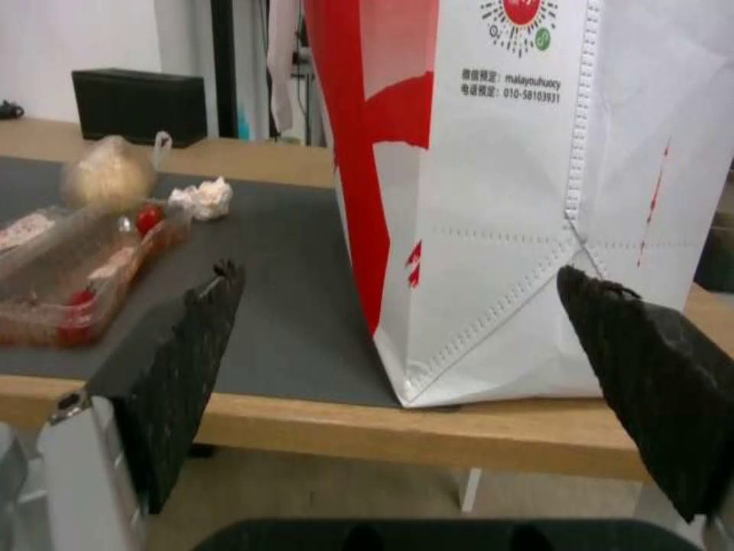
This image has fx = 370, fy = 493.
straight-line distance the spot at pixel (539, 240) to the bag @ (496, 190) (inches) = 1.6
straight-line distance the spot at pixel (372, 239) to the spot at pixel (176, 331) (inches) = 7.4
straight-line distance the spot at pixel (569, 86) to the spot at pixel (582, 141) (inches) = 1.1
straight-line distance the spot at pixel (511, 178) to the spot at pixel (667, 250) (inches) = 4.9
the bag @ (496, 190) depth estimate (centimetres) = 23.2
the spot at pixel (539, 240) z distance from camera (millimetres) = 243
